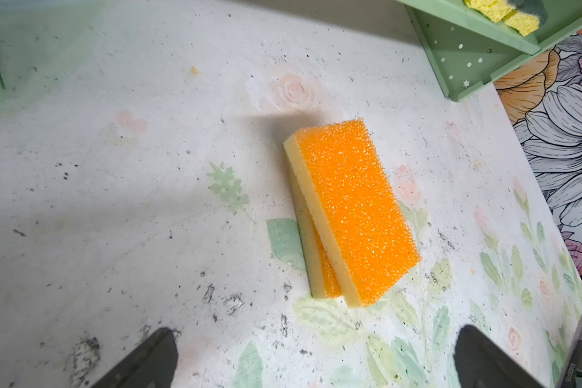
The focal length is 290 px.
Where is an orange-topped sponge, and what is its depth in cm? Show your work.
Location: (366, 237)
Edges: (319, 127), (388, 289)
Size in the image = √((388 − 319)² + (289 − 127)²) = 176 px
True size ≈ 11.3 cm
Depth = focal length × true size / size in the image = 290 × 11.3 / 176 = 18.6 cm
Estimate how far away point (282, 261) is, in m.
0.200
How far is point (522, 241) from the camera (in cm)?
45.7
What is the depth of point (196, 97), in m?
0.202
